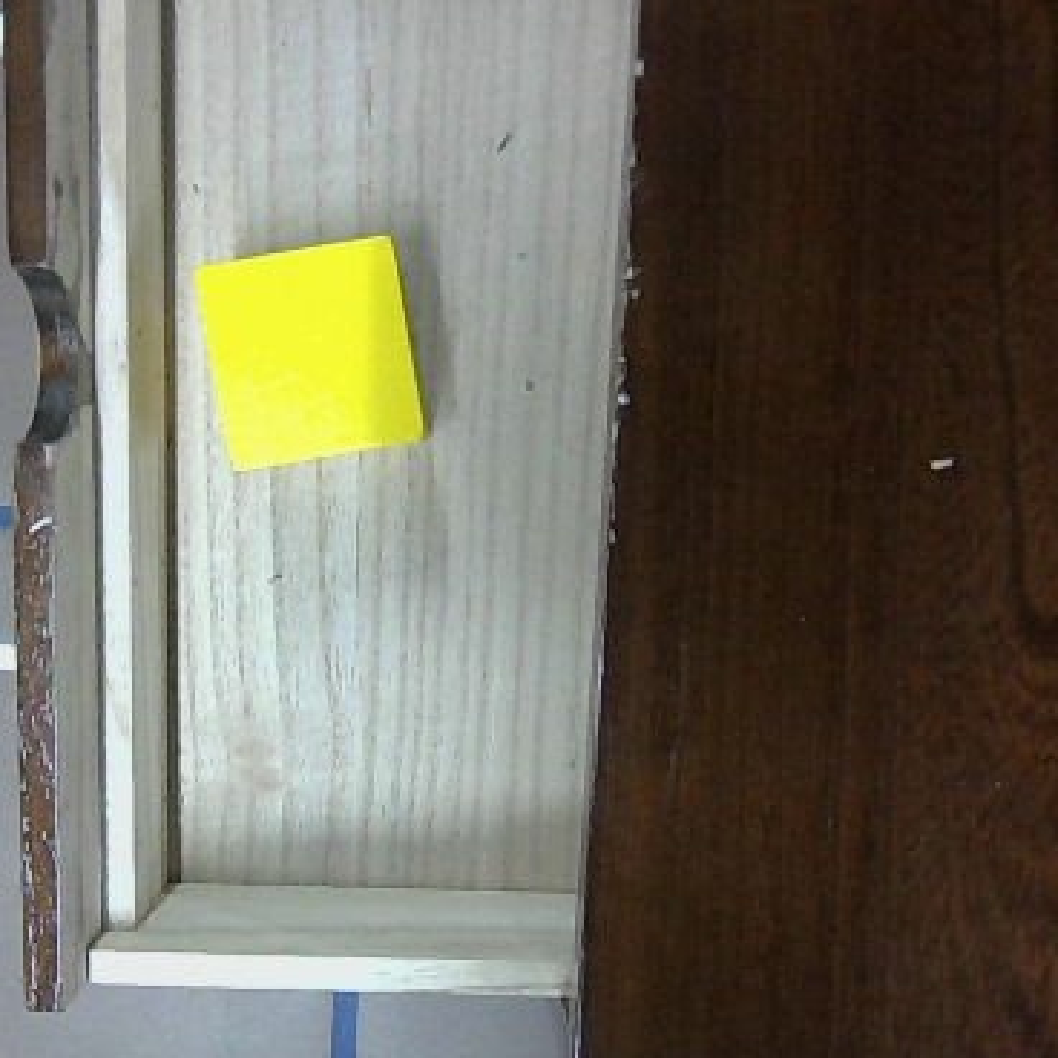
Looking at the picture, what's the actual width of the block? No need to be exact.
About 2 in across.

